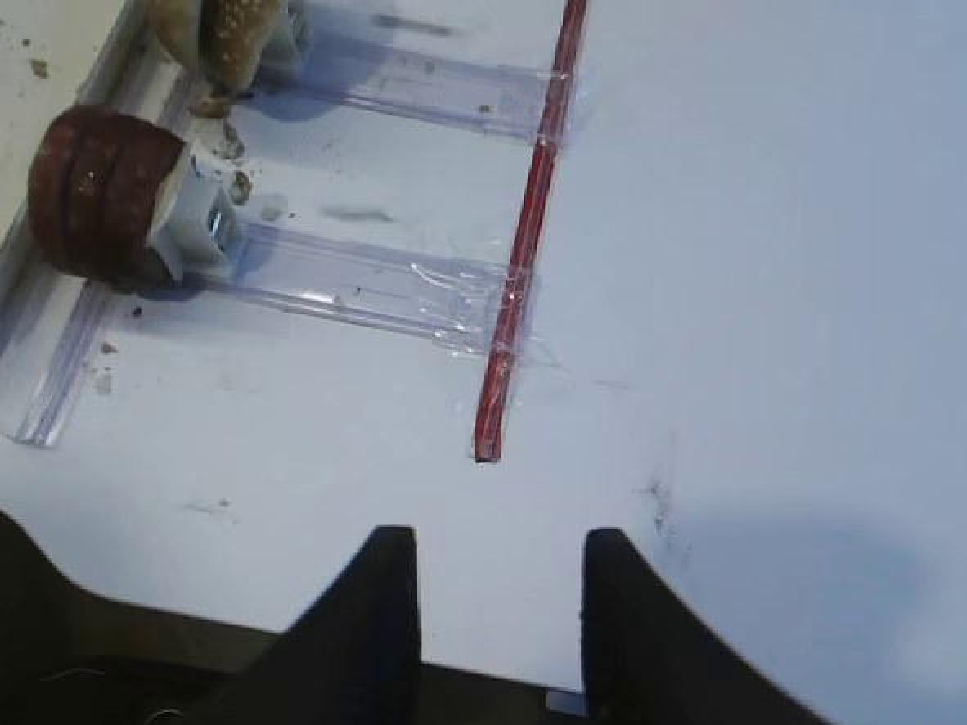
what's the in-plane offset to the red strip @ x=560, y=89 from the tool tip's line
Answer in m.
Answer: Right: 0.030 m, up: 0.057 m.
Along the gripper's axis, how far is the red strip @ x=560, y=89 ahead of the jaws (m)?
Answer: 0.305 m.
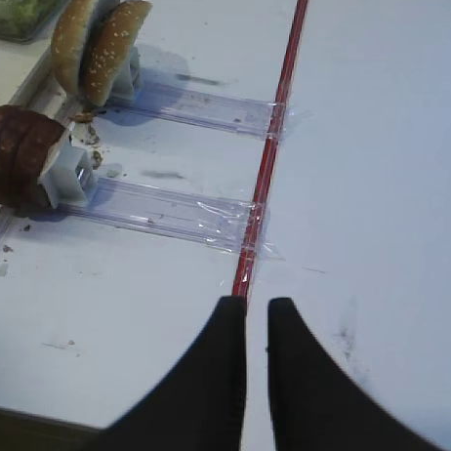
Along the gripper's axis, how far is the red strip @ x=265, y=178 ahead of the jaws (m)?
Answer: 0.247 m.
